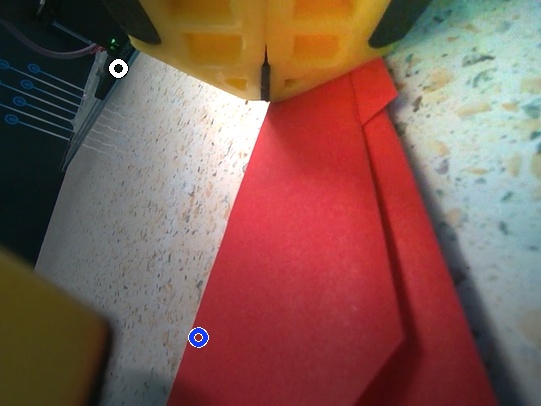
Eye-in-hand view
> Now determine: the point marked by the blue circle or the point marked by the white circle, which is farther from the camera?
The point marked by the white circle.
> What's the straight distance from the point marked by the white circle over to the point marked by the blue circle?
~360 millimeters.
